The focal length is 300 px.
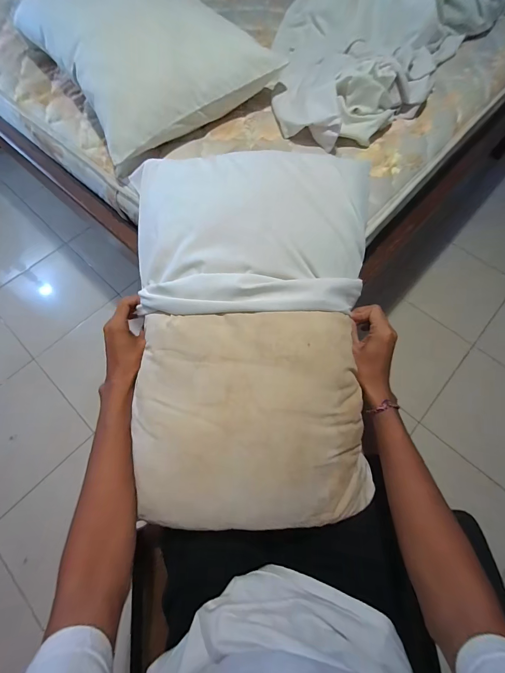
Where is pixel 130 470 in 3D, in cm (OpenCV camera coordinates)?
(-16.9, 18.5, 42.0)

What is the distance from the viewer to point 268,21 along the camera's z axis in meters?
0.954

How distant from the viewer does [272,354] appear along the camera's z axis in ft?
1.269

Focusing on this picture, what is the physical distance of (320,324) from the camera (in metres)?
0.398

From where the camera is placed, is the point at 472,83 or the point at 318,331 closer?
the point at 318,331

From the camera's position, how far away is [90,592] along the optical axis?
12.84 inches

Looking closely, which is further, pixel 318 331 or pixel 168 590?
pixel 168 590

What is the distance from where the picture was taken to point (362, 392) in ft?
1.451

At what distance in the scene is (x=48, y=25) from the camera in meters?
0.706

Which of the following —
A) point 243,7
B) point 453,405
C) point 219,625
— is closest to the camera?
point 219,625

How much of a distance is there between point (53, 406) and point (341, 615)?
46.20 inches

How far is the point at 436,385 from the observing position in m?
1.199

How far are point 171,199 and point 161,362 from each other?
249mm

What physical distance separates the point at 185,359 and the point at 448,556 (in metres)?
0.382

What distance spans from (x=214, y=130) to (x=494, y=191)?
62.97 inches

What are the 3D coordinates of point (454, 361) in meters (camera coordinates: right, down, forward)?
(0.778, 0.097, 1.164)

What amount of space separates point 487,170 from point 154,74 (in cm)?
178.2

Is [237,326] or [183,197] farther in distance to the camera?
[183,197]

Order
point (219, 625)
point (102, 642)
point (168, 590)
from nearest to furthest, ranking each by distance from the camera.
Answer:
point (102, 642) < point (219, 625) < point (168, 590)

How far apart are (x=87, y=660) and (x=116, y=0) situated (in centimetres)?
109.5

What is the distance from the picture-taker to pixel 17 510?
93.9 centimetres

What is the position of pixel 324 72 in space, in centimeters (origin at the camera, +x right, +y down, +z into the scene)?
(17.3, -63.0, 72.3)

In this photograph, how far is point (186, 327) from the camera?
419mm
